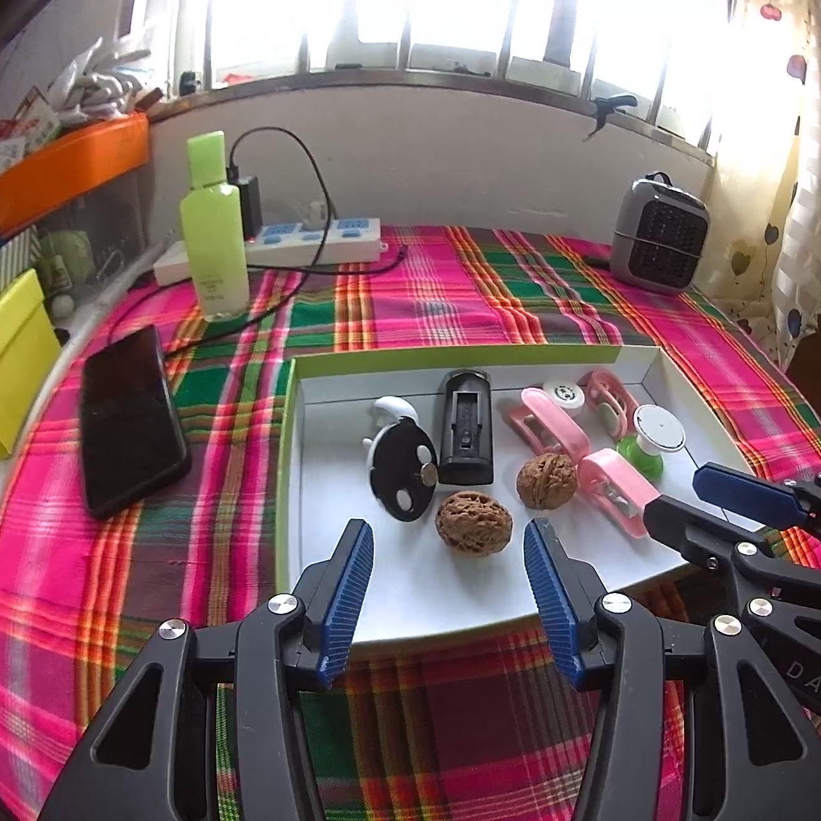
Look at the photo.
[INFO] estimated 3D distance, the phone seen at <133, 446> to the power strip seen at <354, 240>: 27.6 centimetres.
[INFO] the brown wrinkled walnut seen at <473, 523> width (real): 3.2 centimetres.
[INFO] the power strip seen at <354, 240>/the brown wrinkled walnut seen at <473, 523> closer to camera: The brown wrinkled walnut.
